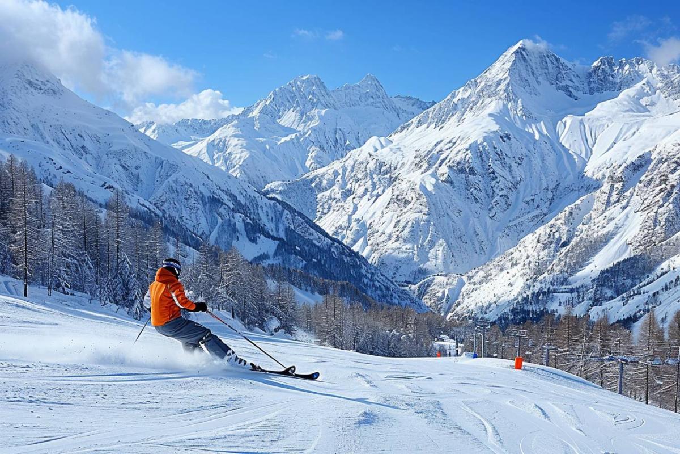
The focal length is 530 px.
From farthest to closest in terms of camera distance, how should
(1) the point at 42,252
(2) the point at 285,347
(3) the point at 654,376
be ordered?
(3) the point at 654,376 > (1) the point at 42,252 > (2) the point at 285,347

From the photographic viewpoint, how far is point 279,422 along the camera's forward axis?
896cm

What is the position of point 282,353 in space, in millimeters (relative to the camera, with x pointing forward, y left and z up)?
(21844, 2384, -5249)

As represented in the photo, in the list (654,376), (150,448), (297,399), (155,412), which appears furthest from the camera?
(654,376)

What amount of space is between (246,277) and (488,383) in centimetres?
6138

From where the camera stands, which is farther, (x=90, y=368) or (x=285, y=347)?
(x=285, y=347)

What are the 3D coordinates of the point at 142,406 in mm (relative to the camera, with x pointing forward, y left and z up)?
(9047, 3390, -3069)

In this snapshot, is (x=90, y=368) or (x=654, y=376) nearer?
(x=90, y=368)

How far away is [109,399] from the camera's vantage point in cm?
924

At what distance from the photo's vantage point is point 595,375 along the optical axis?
73375 mm

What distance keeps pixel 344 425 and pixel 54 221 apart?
48336 millimetres

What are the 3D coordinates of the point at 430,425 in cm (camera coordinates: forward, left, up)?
(1010, -173, -380)

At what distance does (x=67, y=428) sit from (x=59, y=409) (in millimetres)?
1106

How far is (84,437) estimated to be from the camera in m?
7.03

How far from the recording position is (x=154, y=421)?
816 cm

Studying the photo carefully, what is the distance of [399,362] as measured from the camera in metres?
23.7

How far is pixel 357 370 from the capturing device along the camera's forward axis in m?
17.2

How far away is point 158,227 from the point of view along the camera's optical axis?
221 feet

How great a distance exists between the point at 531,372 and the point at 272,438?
21146mm

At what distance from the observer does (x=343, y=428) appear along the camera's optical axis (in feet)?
29.4

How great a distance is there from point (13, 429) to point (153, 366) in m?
5.74

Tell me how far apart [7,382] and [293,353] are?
14365 millimetres

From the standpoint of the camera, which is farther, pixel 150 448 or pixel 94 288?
pixel 94 288
